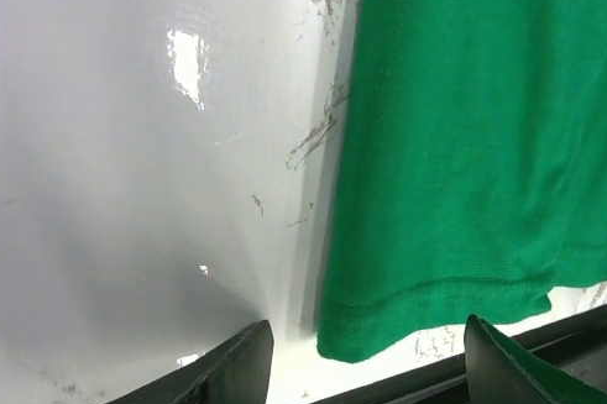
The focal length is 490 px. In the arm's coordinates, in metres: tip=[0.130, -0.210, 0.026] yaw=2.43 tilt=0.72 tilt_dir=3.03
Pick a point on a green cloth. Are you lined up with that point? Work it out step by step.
Green cloth: at (518, 100)
Spot straight below the gripper: (353, 323)
Error right in the picture ≈ 0.069 m
Error up in the picture ≈ 0.061 m
Picture right, in the arm's axes = (cos(yaw), sin(yaw)) = (cos(2.43), sin(2.43)) = (-0.757, 0.653)
Picture up, in the arm's axes = (-sin(yaw), cos(yaw)) = (-0.653, -0.757)
Move = error right * picture right + error up * picture up = 0.069 * (-0.757, 0.653) + 0.061 * (-0.653, -0.757) = (-0.092, -0.001) m
Target = tip + move = (0.130, -0.210) + (-0.092, -0.001) = (0.038, -0.211) m
Length of the move = sqrt((-0.092)^2 + (-0.001)^2) = 0.092 m
Lined up (within 0.02 m)? 0.092 >= 0.02, so no
